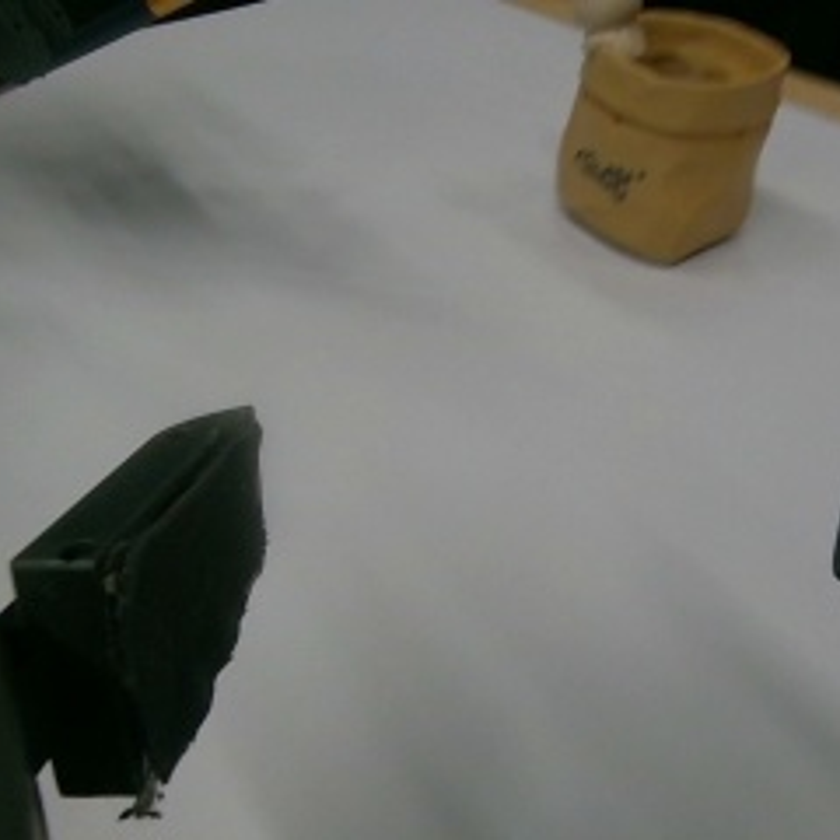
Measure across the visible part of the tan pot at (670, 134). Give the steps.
Physical span ≈ 7.9 cm
Edges: (567, 116), (759, 154)
Span in the image = √((759 - 567)² + (154 - 116)²) = 196 px
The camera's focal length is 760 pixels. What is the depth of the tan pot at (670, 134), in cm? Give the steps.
Distance from the camera = focal length · physical span / span in the image = 760 · 7.9 / 196 = 30.6 cm
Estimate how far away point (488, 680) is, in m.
0.191
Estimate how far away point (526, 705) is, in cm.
18.7
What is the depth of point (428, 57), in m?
0.490
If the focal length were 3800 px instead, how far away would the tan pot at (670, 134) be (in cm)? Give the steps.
Distance from the camera = focal length · physical span / span in the image = 3800 · 7.9 / 196 = 153.2 cm
